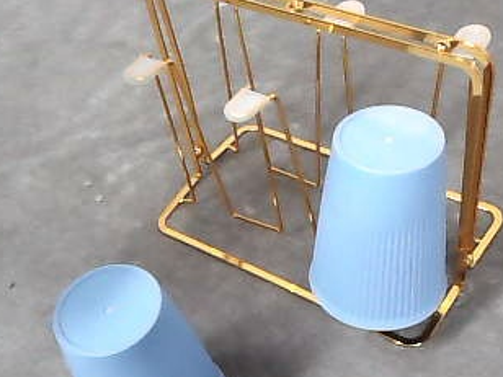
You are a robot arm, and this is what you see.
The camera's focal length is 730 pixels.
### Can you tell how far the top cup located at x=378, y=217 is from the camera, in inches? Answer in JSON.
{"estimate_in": 14.8}

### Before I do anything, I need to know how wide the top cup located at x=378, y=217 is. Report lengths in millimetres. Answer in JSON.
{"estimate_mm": 68}

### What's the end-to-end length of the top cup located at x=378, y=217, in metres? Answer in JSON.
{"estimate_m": 0.127}

